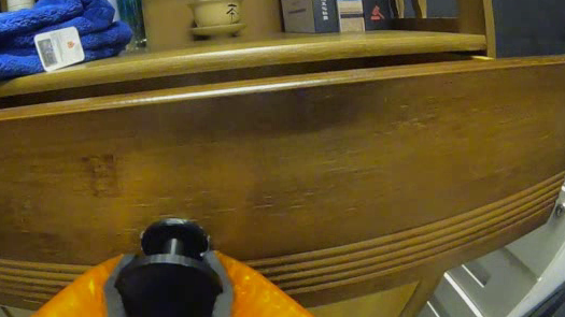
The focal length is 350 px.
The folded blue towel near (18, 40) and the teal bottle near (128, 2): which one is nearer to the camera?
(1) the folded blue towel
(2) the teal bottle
1
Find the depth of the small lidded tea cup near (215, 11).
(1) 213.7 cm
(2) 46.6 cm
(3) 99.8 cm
2
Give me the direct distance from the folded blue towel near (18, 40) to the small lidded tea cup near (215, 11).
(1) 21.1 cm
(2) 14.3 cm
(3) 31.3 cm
3
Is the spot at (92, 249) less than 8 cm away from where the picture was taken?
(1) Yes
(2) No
2
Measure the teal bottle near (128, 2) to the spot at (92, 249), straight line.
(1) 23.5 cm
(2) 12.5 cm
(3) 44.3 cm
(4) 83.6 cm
3
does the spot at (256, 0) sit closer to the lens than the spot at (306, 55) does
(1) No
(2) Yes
1
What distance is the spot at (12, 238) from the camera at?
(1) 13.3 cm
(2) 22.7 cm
1
